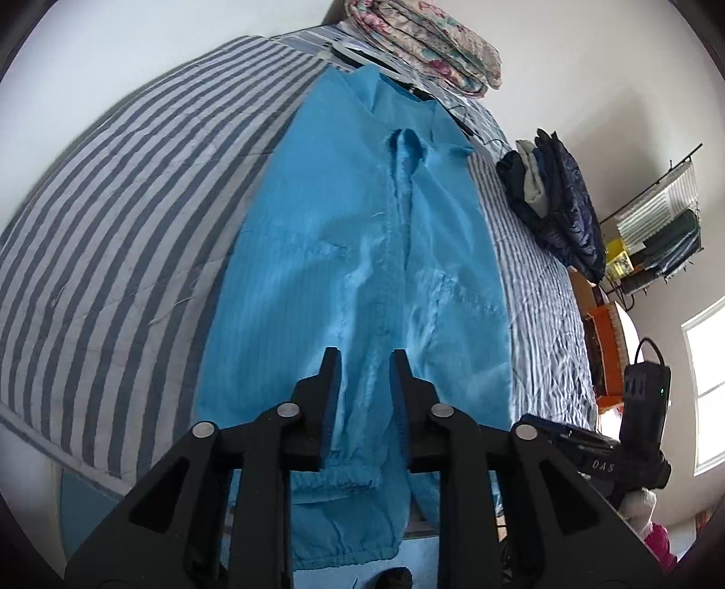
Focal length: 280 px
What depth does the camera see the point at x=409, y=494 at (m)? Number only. 0.176
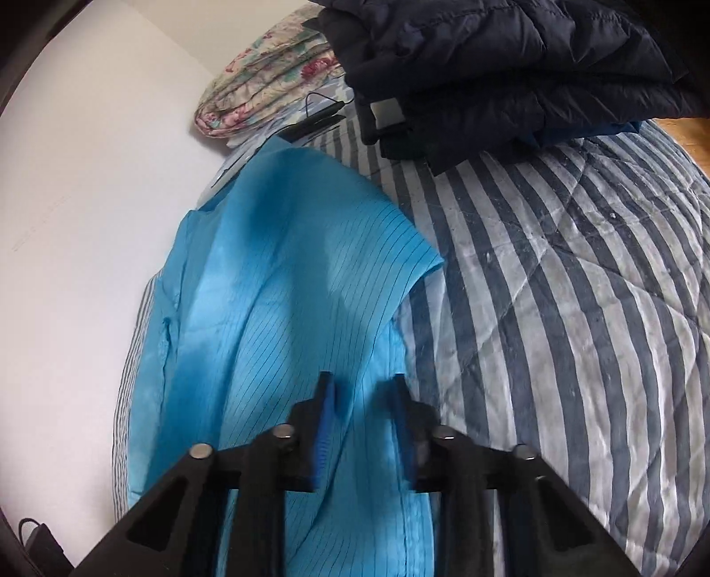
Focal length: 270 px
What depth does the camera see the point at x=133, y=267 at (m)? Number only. 0.557
